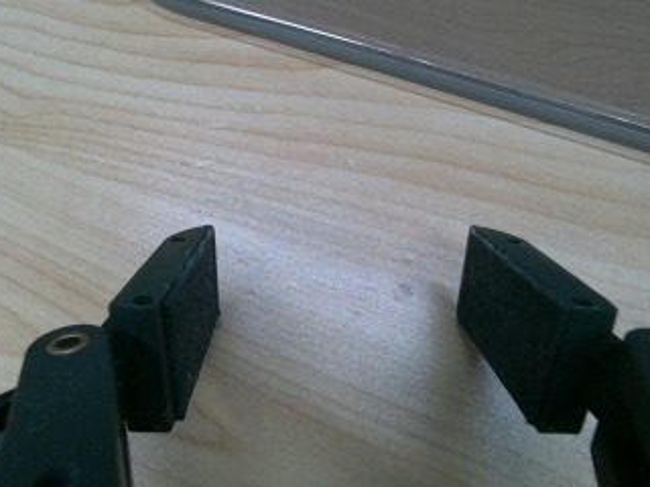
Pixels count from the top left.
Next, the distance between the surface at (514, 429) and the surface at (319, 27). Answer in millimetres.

approx 137 mm

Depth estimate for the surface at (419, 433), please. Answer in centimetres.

Around 9.4 cm.

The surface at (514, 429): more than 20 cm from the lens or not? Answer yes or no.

No

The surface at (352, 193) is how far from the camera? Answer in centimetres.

It's roughly 12.3 cm from the lens.

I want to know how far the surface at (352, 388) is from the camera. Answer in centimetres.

Looks like 9.8 cm.

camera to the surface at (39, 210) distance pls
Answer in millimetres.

117 mm from the camera.

